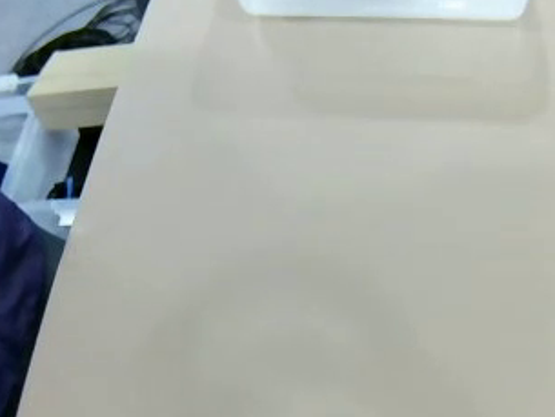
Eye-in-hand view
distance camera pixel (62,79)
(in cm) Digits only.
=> 168.6
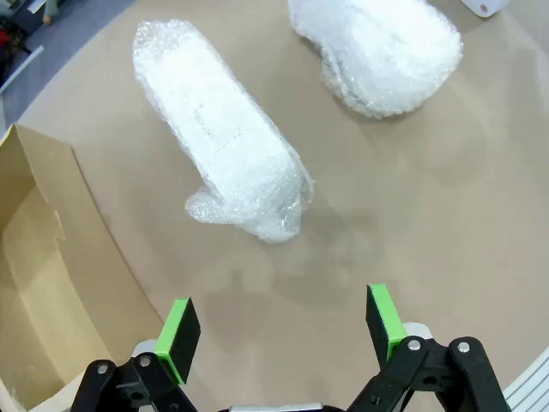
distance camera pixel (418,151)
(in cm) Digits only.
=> 24.0
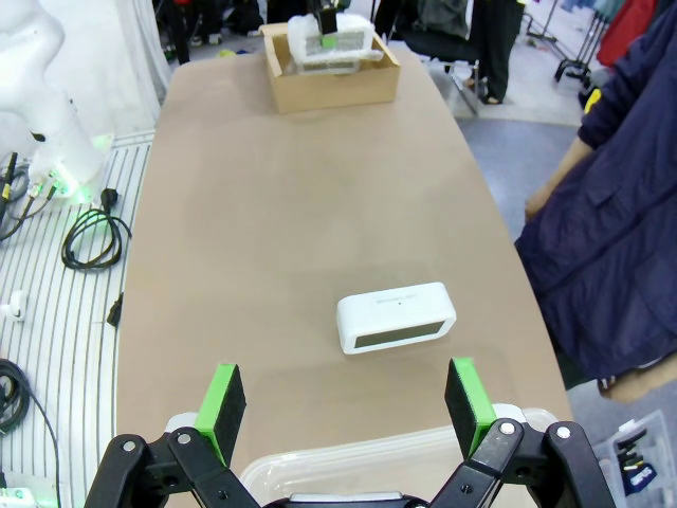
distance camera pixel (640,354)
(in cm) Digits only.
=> 46.4
